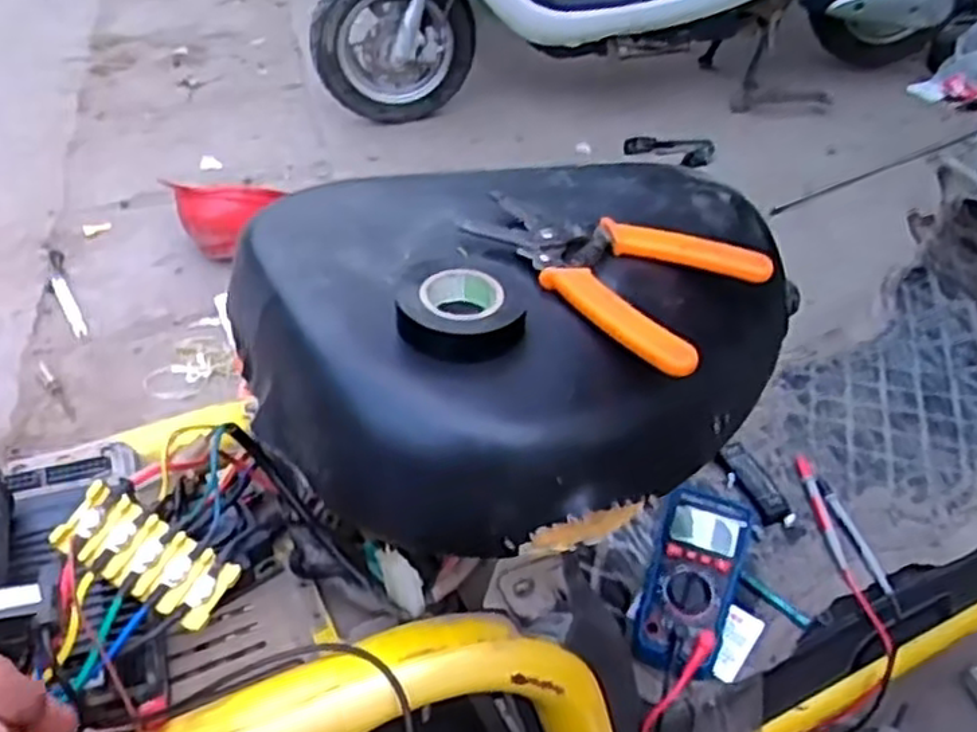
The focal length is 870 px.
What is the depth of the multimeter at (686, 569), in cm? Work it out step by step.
Edge pixels: (716, 495), (665, 673)
Physical size ≈ 13.7 cm
Size in pixels = √((716 − 665)² + (673 − 495)²) = 185 px
Depth = focal length × physical size / size in pixels = 870 × 13.7 / 185 = 64.4 cm
